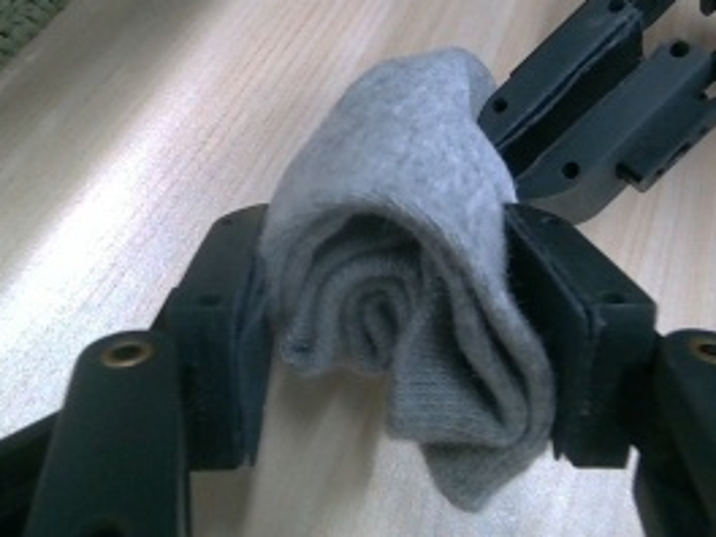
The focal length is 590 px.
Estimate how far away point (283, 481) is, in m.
0.10
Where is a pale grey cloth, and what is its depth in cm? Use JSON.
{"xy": [383, 242], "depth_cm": 8.2}
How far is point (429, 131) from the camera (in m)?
0.09
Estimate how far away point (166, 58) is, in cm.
13.0
